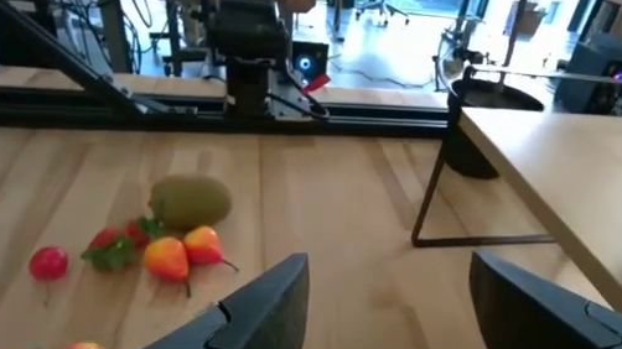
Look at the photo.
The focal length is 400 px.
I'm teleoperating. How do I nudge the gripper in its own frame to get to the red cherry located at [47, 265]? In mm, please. left by 248 mm / down by 91 mm / forward by 170 mm
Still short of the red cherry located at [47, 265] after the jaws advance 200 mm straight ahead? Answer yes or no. no
